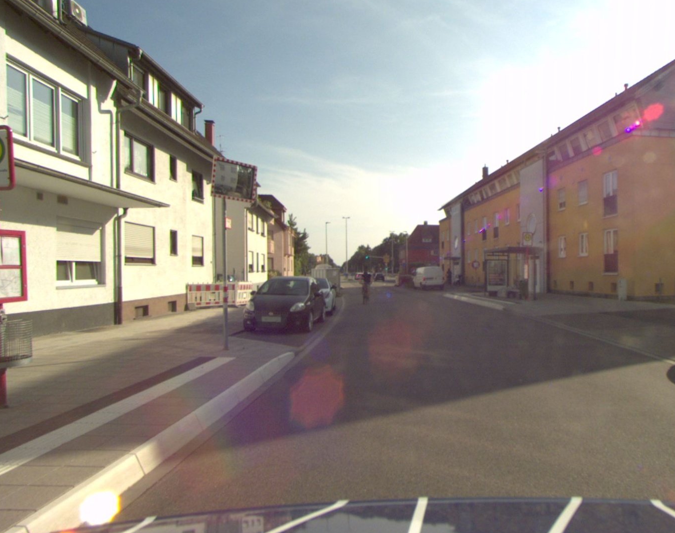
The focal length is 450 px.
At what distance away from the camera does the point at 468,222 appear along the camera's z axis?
44.2 m

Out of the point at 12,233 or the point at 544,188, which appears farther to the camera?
the point at 544,188

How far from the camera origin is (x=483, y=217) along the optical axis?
3950 centimetres

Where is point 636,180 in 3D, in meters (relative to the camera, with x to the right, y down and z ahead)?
(13.31, -3.85, 17.95)

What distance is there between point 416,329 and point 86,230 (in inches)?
345

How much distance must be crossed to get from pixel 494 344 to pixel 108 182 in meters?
10.9

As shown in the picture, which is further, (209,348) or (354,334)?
(354,334)

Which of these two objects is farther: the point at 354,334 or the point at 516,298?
the point at 516,298

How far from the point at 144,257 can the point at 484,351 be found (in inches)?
470

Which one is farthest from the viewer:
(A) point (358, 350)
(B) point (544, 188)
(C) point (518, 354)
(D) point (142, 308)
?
(B) point (544, 188)

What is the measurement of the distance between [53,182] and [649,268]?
2079 centimetres

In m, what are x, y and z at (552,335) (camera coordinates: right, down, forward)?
(5.41, 1.71, 10.49)

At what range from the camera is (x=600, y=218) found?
20645mm

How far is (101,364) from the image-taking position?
27.7 feet

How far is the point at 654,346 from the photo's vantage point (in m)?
8.24

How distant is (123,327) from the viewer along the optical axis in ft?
47.0

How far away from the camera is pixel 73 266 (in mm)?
12200

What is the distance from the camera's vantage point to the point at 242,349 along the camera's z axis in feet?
32.7

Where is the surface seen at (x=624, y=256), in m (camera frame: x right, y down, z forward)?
(13.26, -0.49, 18.69)

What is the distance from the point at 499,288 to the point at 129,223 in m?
18.0

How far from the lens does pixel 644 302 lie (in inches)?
654

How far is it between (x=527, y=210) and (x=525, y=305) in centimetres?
1296

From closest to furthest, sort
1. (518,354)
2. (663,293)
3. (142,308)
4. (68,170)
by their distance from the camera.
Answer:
(518,354)
(68,170)
(142,308)
(663,293)
